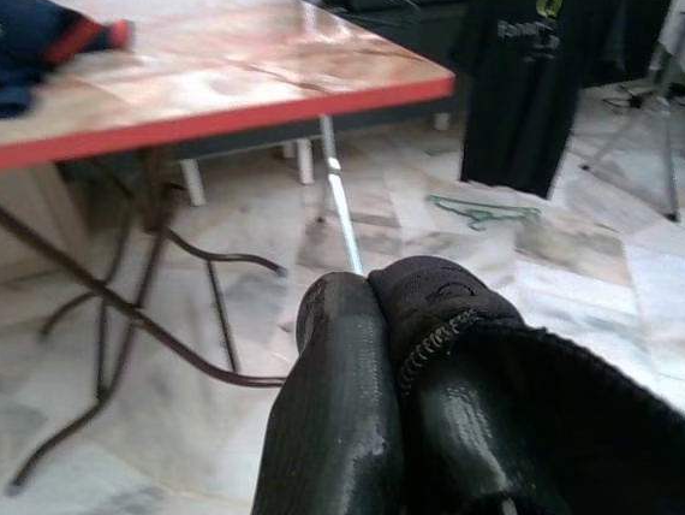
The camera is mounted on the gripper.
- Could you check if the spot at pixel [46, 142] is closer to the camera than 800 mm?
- yes
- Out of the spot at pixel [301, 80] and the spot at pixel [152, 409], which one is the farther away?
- the spot at pixel [152, 409]
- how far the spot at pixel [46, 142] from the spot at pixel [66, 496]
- 743 mm
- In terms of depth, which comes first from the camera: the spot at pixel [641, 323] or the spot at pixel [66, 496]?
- the spot at pixel [66, 496]
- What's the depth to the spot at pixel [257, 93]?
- 456 mm
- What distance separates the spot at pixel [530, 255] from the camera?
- 1394 mm
